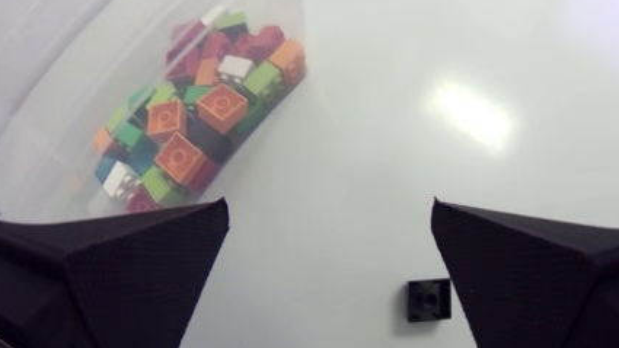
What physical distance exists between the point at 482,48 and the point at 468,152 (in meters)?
0.121

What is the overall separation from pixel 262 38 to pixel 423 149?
16.1cm

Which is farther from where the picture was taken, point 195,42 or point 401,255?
point 401,255

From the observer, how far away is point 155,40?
0.135 m

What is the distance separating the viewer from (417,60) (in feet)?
0.980

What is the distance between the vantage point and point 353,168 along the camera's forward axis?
0.279m

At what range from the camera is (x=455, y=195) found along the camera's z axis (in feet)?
0.838

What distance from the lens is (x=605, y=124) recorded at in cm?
23.9

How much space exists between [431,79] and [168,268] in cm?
28.6

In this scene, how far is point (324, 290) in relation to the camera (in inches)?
9.93

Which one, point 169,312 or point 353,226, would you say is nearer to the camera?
point 169,312

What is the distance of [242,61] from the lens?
22.3 centimetres

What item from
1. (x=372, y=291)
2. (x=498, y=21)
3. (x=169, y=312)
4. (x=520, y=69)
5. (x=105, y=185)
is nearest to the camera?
(x=169, y=312)

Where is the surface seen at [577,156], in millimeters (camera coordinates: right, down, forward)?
(253, -6, 239)

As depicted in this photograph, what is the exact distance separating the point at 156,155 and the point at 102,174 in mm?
44

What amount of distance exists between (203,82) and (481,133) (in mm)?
234

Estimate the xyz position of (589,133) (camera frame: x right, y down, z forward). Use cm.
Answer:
(27.8, -2.8, 24.1)

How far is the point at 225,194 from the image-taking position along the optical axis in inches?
11.52

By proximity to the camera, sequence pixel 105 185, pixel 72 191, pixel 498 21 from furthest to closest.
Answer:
pixel 498 21 → pixel 105 185 → pixel 72 191

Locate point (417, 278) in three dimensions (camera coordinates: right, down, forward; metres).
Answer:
(0.083, 0.085, 0.242)

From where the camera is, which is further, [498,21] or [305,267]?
[498,21]

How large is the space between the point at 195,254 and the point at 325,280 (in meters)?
0.178

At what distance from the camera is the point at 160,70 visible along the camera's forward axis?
0.528 feet
